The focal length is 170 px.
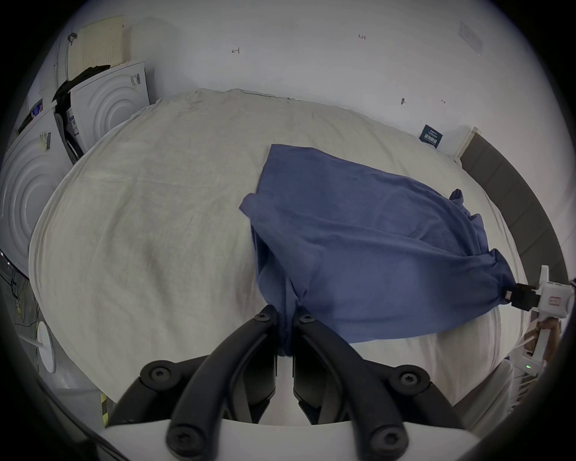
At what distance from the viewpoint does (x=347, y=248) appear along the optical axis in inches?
7.46

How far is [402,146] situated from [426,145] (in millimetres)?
477

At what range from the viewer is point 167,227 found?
0.19 m

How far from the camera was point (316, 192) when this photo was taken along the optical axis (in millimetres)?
244

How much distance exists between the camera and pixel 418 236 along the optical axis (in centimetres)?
22.4

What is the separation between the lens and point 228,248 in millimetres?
188

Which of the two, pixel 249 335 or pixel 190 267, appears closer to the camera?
pixel 249 335

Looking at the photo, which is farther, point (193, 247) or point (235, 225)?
point (235, 225)

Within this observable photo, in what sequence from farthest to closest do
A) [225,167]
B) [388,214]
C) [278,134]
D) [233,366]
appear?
[278,134] → [225,167] → [388,214] → [233,366]

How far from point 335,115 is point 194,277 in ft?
2.45

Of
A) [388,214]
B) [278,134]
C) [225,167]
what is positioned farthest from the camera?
[278,134]

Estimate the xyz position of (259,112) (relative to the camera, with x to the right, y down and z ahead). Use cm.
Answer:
(-9.1, -38.1, 46.1)

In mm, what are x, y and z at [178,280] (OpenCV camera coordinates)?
(-119, 53, 156)

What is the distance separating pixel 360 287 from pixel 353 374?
0.14 m

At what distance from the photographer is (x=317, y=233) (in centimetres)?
19.5

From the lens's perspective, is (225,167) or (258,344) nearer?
(258,344)

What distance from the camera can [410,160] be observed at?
17.23 inches

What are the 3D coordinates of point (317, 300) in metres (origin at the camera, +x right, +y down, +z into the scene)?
(0.028, 0.067, 0.155)

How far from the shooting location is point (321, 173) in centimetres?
27.0

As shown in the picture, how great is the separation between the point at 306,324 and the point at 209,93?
1026 mm

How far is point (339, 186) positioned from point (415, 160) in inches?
17.69

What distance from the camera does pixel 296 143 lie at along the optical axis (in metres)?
0.34
